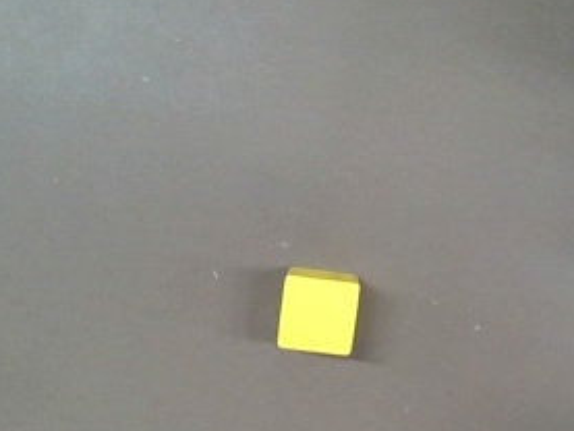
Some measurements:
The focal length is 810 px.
Quick check: width of the block? In cm, please. Just the number.
5.4

